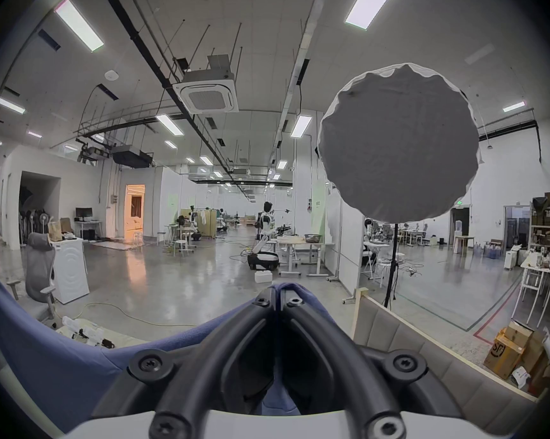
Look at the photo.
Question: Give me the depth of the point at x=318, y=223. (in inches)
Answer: 153.4 in.

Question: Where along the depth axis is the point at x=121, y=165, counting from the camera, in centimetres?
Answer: 568.5 cm, roughly.

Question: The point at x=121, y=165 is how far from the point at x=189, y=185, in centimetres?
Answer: My estimate is 338.0 cm.

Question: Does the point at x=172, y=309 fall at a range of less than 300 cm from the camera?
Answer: yes

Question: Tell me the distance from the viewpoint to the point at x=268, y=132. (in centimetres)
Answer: Around 715.5 cm.

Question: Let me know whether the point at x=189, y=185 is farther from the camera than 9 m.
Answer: no

